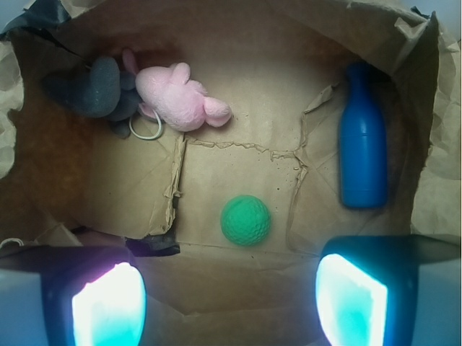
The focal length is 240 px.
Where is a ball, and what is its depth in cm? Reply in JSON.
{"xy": [246, 218], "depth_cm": 18.8}
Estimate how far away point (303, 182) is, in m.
0.21
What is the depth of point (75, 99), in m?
0.17
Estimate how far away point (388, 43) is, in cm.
12.7
